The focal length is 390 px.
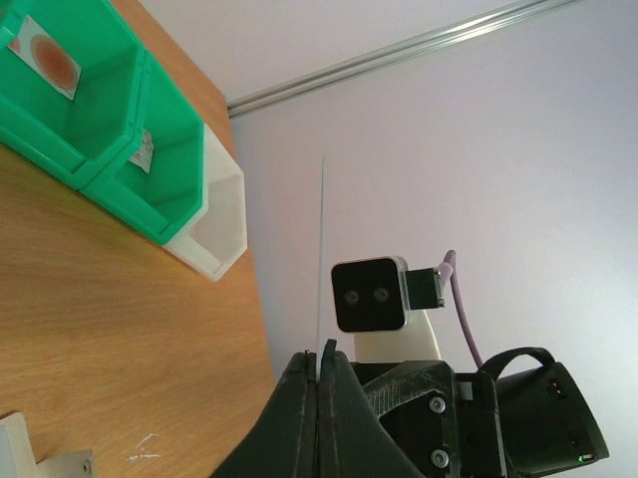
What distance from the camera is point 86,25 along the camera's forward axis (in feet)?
1.277

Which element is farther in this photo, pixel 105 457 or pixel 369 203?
pixel 369 203

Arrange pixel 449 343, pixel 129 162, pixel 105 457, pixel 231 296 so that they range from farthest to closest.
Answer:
pixel 449 343, pixel 231 296, pixel 129 162, pixel 105 457

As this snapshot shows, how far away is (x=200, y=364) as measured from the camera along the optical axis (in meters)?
0.512

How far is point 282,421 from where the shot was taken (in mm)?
63

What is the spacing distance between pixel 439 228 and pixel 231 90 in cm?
54.0

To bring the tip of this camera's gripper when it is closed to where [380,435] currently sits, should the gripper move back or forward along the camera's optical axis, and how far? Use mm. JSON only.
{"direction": "back", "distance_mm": 37}

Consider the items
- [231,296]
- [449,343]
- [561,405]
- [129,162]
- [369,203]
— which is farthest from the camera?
[369,203]

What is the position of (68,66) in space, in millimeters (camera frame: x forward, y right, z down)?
(406, -261, -179)

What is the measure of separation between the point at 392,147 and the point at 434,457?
2.331 ft

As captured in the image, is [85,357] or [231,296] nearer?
[85,357]

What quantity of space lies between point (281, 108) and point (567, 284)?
2.212ft

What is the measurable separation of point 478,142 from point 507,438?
0.650 m

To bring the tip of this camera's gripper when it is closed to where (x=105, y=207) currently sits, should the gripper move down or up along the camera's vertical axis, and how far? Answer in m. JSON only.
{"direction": "up", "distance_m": 0.062}

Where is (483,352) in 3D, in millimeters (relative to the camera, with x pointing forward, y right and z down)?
(692, 300, 207)

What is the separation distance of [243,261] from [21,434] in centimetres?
47.8

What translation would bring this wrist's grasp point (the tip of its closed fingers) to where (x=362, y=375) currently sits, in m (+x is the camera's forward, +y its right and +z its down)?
(0.109, 0.024, 0.040)

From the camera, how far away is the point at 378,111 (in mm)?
831

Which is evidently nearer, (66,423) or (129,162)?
(66,423)

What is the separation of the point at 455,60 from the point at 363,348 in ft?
2.527

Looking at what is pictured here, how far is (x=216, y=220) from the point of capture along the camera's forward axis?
583mm

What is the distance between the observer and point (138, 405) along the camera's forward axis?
387mm

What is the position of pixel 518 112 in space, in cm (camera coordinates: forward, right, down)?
(75.6, 39.7, -24.3)

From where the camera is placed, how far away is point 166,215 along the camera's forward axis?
0.452m

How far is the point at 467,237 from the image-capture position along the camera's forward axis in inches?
28.97

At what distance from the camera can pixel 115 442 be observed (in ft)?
1.146

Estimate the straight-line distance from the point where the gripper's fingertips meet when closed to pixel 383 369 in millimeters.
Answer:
118
